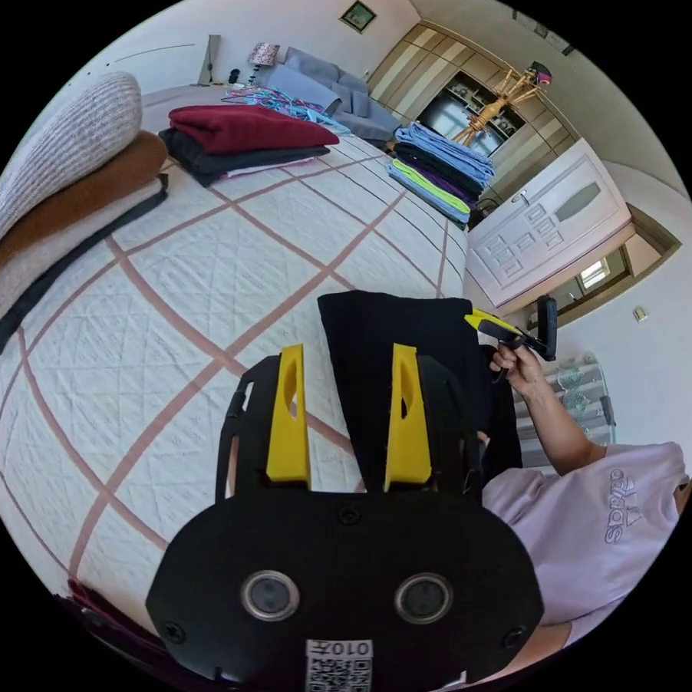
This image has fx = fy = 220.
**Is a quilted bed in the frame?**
yes

